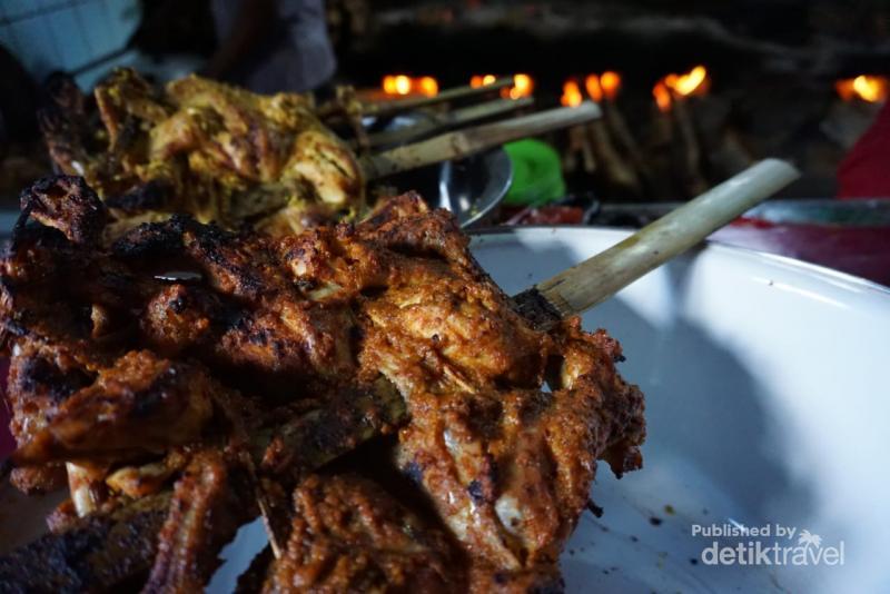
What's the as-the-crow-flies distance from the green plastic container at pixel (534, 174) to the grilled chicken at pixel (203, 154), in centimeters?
38.0 centimeters
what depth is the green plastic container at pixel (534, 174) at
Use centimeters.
98.1 centimeters
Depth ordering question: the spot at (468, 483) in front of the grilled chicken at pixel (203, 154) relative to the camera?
yes
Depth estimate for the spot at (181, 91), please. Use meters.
0.750 meters
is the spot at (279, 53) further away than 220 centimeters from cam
no
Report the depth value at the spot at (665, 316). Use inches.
23.6 inches
